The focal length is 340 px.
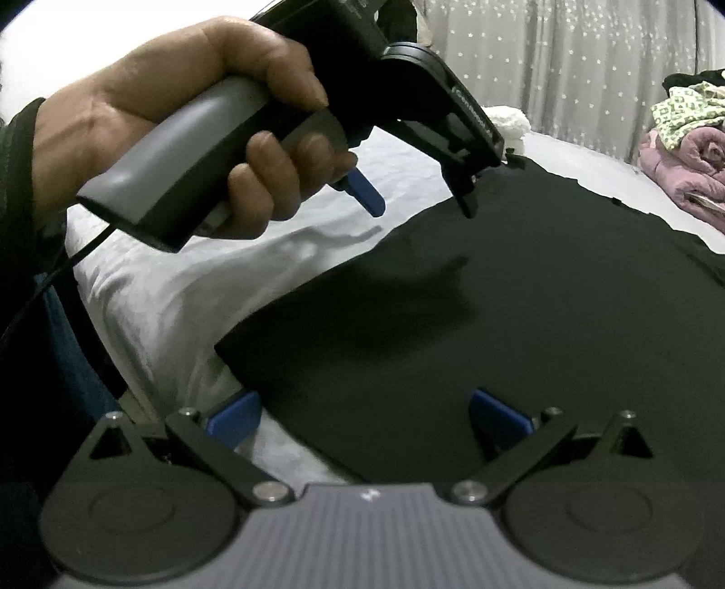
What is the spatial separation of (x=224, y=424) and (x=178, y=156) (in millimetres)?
89

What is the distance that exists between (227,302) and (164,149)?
114mm

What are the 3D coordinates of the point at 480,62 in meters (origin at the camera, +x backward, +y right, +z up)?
(-1.982, 0.847, 1.932)

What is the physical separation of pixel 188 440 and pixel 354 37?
15.8cm

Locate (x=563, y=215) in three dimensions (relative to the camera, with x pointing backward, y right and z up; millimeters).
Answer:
(-349, 234, 116)

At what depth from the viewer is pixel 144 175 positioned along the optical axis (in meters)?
0.08

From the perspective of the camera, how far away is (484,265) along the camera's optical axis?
0.24 metres

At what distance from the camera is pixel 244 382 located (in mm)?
147

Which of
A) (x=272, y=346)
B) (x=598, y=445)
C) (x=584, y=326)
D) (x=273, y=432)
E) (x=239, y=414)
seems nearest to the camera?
(x=598, y=445)

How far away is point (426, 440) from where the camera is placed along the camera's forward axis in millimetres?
125

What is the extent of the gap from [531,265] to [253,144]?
0.724ft

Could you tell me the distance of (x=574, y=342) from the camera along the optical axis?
0.583 ft

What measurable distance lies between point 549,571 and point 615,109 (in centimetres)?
280.5

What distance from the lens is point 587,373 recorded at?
15.8 cm

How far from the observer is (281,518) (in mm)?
48

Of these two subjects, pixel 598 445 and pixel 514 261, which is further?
pixel 514 261

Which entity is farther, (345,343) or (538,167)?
(538,167)

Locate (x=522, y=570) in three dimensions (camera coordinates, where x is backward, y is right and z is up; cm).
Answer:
(-3.4, 2.2, -3.8)

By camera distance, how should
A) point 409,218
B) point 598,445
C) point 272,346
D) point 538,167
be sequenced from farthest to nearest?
point 538,167
point 409,218
point 272,346
point 598,445

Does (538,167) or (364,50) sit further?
(538,167)

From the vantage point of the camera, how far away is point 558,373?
0.16 metres

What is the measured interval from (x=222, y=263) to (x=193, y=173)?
0.432 ft

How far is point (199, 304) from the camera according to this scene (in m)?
0.18
